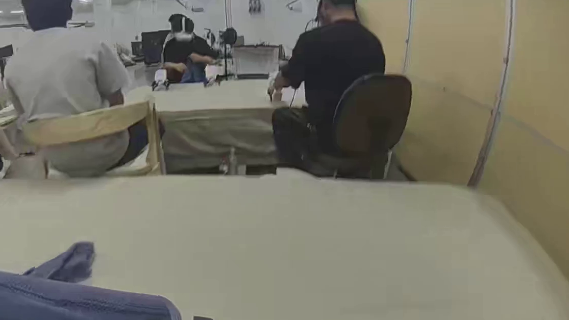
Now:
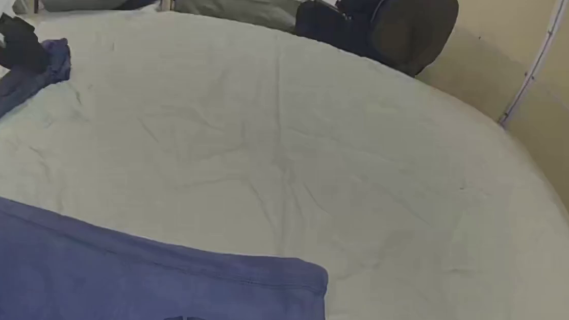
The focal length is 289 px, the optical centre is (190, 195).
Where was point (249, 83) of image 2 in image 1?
[212, 264]
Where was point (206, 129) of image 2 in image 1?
[180, 318]
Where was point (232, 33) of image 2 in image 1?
[205, 197]
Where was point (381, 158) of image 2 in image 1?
[305, 310]
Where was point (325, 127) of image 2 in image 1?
[264, 295]
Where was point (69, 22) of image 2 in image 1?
[77, 197]
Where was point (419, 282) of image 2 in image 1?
out of view
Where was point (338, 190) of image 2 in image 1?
out of view
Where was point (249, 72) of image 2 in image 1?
[213, 250]
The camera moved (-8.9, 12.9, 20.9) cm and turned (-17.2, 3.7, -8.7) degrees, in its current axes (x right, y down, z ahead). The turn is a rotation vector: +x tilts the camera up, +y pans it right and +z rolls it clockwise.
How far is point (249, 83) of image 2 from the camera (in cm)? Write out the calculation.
Same point in image 1: (212, 264)
Lens distortion: too large to triangulate
Estimated depth: about 39.9 cm
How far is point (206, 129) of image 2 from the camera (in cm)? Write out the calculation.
Same point in image 1: (180, 318)
Lens distortion: too large to triangulate
Estimated depth: about 30.6 cm
